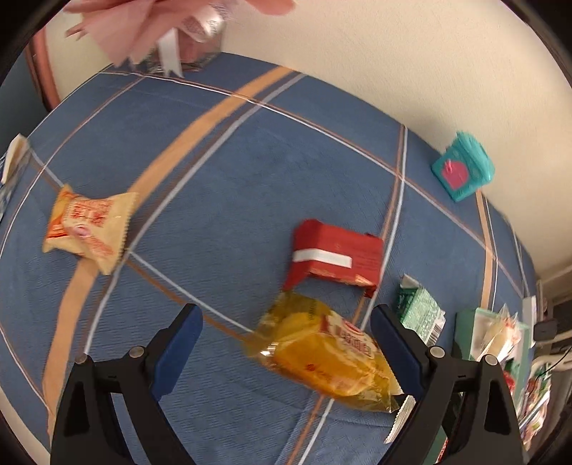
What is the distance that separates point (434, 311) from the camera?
0.523 ft

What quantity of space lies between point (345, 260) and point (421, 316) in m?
0.087

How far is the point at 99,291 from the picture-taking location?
0.430 feet

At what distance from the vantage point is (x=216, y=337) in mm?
144

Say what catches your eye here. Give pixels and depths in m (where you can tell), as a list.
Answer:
- blue cloth (222,172): 0.191 m
- orange packet (89,224)
- yellow snack packet (325,352): 0.109 m

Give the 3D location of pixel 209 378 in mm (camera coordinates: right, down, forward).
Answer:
(-55, 96, 133)

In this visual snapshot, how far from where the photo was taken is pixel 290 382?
0.144 m

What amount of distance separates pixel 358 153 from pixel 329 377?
23.4 centimetres

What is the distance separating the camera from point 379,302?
0.591 feet

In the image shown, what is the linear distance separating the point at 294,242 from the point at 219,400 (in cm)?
13.8

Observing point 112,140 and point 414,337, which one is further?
point 112,140

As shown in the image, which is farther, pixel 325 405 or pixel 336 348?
pixel 325 405

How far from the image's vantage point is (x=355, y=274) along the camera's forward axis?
0.161 meters

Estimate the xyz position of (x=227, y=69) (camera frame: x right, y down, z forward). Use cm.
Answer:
(-9.4, -29.0, 26.6)

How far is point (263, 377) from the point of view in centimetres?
14.1

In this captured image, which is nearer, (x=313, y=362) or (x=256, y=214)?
(x=313, y=362)

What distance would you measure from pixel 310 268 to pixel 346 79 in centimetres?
33.7

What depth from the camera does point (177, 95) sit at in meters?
0.222
